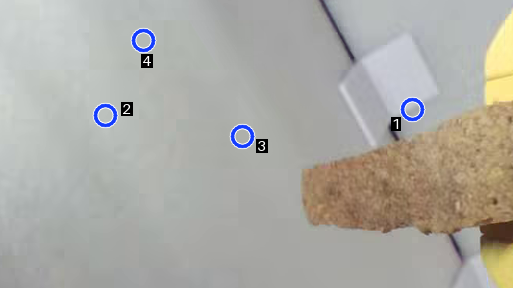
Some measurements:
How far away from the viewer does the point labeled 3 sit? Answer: It's about 62.7cm away.
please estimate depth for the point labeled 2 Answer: Roughly 55.4cm from the viewpoint.
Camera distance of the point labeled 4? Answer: It's roughly 57.5cm from the lens.
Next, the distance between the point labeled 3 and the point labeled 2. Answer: Estimated: 15.3cm.
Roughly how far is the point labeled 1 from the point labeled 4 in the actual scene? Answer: approx 36.2cm
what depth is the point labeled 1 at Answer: 76.1cm, roughly.
